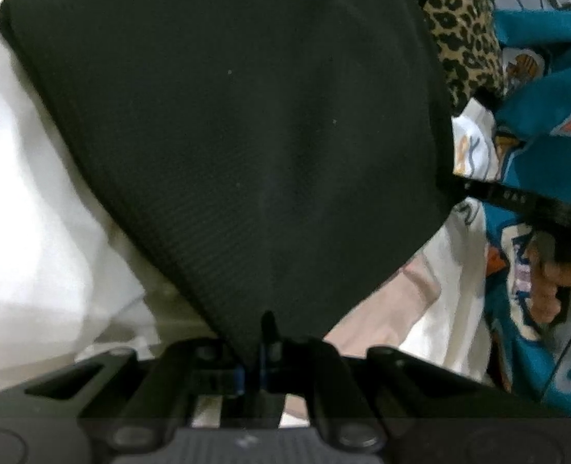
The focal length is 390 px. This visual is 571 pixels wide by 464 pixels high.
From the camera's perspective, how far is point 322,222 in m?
0.195

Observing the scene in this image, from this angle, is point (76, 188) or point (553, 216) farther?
point (553, 216)

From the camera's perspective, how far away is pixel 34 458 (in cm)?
4.6

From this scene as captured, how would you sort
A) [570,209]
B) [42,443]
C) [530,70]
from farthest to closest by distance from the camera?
[530,70] → [570,209] → [42,443]

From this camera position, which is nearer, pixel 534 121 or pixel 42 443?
pixel 42 443

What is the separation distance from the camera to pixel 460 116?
1.257 ft

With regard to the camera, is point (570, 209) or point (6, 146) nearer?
point (6, 146)

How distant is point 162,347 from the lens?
0.140 metres

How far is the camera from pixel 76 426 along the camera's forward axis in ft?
0.189

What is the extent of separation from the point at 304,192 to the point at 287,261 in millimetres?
34

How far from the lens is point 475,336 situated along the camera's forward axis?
37.7 centimetres

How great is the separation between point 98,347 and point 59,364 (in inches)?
0.66

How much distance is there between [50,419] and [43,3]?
0.128m

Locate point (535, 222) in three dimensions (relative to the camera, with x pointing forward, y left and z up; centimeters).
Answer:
(29.8, -23.1, 0.9)

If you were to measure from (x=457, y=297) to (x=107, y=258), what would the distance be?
1.079 ft

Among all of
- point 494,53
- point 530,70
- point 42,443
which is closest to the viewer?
point 42,443

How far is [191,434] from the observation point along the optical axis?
6.0 cm

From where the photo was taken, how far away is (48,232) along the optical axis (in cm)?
11.1

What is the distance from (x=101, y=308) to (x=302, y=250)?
0.317 ft

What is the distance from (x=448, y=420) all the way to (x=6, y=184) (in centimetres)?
14.3

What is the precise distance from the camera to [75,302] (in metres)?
0.117

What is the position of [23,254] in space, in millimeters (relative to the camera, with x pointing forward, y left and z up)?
(105, 86, -8)

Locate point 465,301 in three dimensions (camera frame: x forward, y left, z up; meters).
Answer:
(0.352, -0.183, -0.069)
